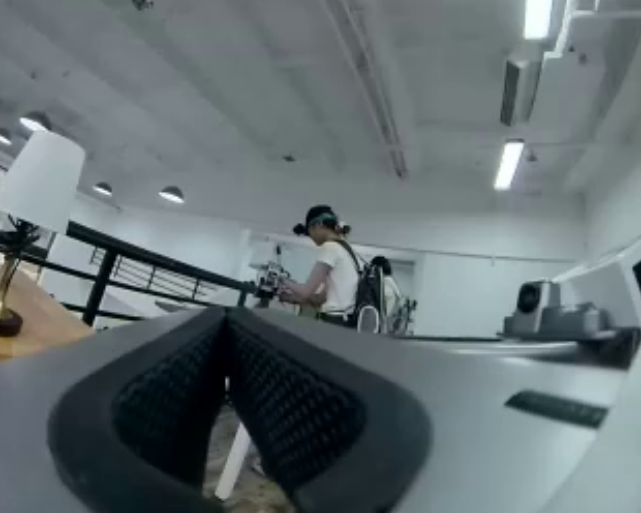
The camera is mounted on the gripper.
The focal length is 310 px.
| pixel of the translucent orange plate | Translucent orange plate not visible. |
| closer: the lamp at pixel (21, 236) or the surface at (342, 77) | The lamp at pixel (21, 236). |
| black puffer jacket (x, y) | Black puffer jacket not visible. |
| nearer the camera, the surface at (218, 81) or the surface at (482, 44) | The surface at (482, 44). |
